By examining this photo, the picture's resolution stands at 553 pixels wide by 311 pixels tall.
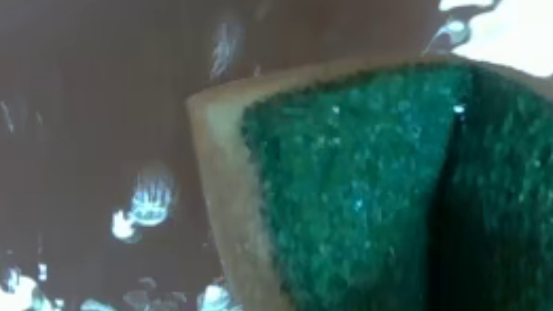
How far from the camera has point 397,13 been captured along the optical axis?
0.505ft

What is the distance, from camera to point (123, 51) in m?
0.16

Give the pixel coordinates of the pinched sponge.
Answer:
(448, 244)

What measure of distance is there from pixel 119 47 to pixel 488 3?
82 mm

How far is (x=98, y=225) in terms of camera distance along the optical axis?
168 millimetres

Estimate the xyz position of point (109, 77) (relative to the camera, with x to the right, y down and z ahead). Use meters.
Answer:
(-0.035, -0.017, 0.159)

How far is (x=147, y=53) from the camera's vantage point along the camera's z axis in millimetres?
158

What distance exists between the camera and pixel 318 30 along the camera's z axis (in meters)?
0.16

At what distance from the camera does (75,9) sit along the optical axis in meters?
0.16

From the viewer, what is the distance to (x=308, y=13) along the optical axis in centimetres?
15.5

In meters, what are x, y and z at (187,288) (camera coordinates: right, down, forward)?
(-0.020, 0.032, 0.172)

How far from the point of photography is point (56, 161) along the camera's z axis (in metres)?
0.16
